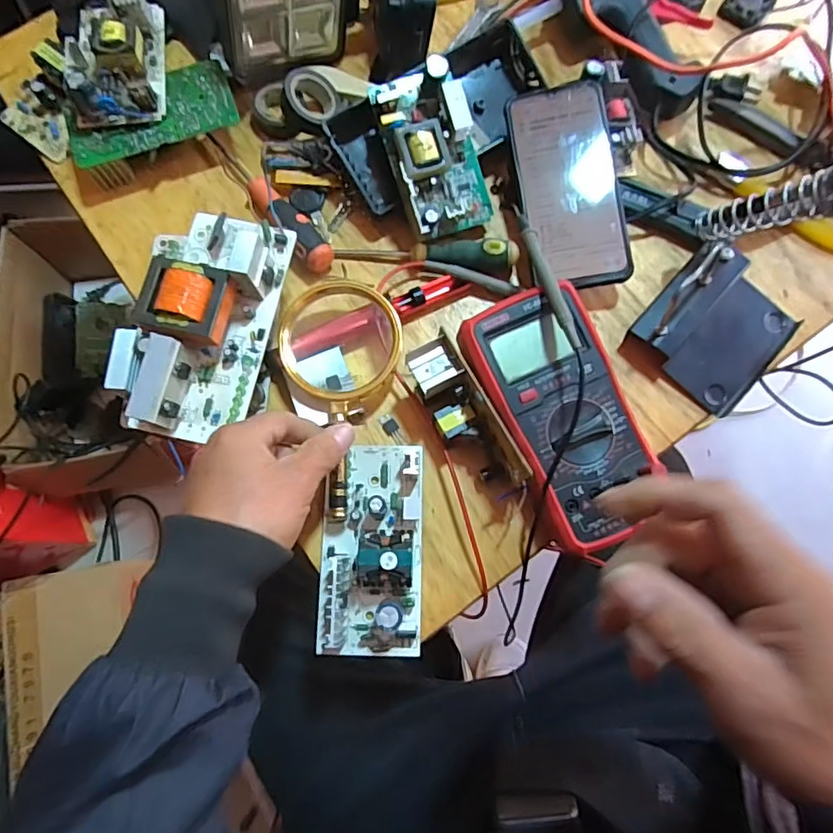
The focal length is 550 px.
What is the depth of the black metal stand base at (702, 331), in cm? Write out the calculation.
Edges: (748, 264), (660, 367)
Physical size across the line of sight: about 10.5 cm
Size in pixels = sqrt((748 - 660)^2 + (367 - 264)^2) = 135 px
Distance from the camera = focal length * physical size / size in pixels = 550 * 10.5 / 135 = 42.8 cm
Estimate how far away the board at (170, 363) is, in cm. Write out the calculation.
Edges: (225, 215), (161, 437)
Physical size across the line of sight: about 15.7 cm
Size in pixels = sqrt((225 - 161)^2 + (437 - 215)^2) = 231 px
Distance from the camera = focal length * physical size / size in pixels = 550 * 15.7 / 231 = 37.4 cm
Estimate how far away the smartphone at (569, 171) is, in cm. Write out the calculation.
Edges: (551, 89), (588, 288)
Physical size across the line of sight: about 16.1 cm
Size in pixels = sqrt((588 - 551)^2 + (288 - 89)^2) = 202 px
Distance from the camera = focal length * physical size / size in pixels = 550 * 16.1 / 202 = 43.8 cm
